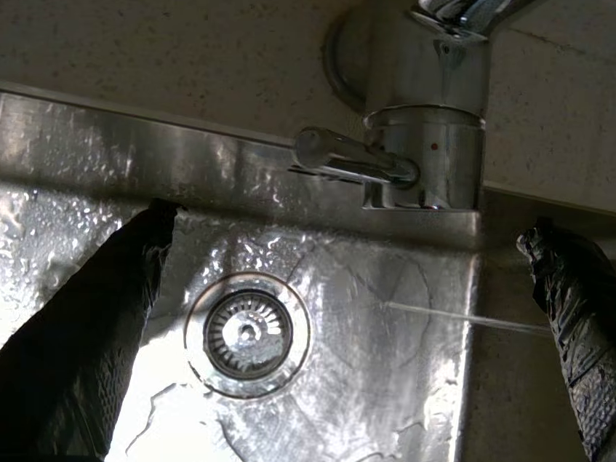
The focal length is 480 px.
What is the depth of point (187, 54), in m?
0.22
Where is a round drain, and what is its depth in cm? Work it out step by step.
Pixel: (246, 322)
Edges: (246, 273), (246, 397)
Apparent size = 397 - 273 = 124 px
Real size ≈ 11.7 cm
Depth = focal length · real size / apparent size = 480 · 11.7 / 124 = 45.3 cm
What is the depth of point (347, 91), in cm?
23.8
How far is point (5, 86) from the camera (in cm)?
20.5
